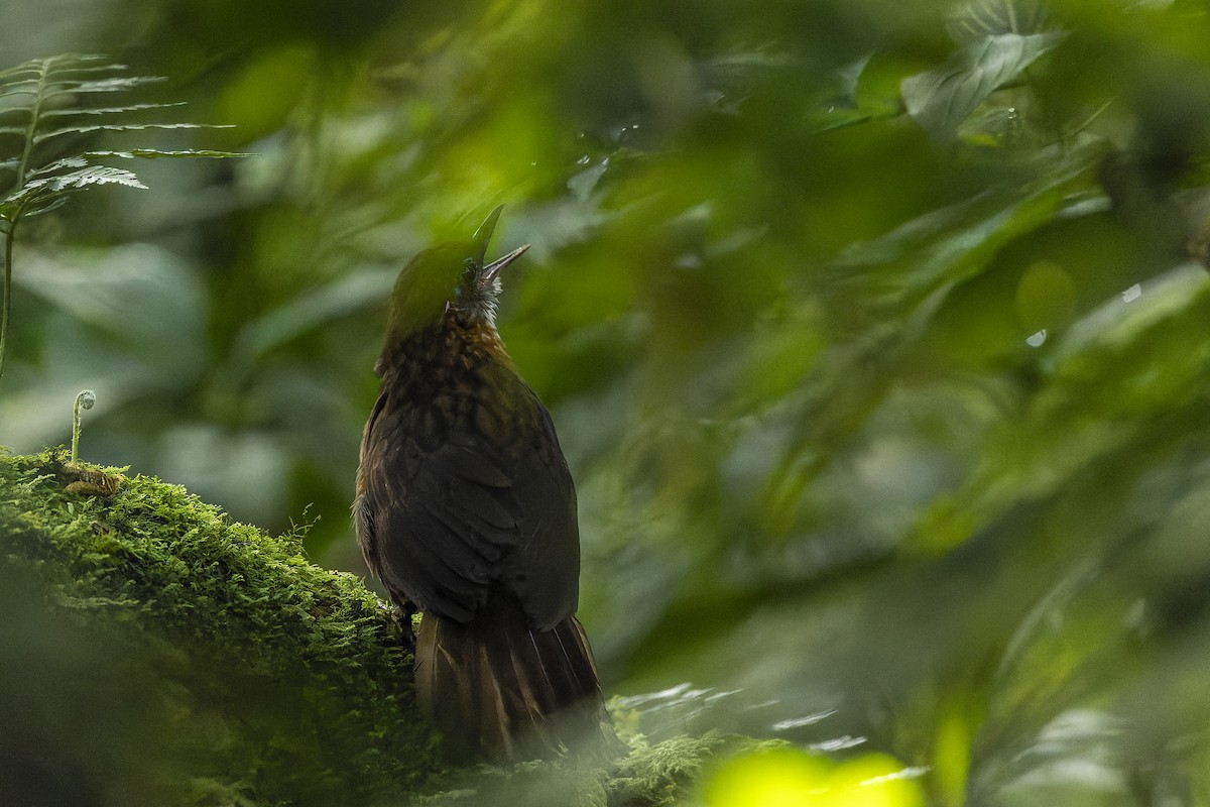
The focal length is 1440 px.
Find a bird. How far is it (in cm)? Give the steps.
Pixel: (474, 521)
Edges: (426, 254), (522, 758)
Size in the image = √((522 − 426)² + (758 − 254)²) = 513 px
True size ≈ 16.5 cm
Depth = focal length × true size / size in the image = 1440 × 16.5 / 513 = 46.3 cm
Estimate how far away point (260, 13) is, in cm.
49.2
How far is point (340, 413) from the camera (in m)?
0.608
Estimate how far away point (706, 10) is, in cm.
47.5
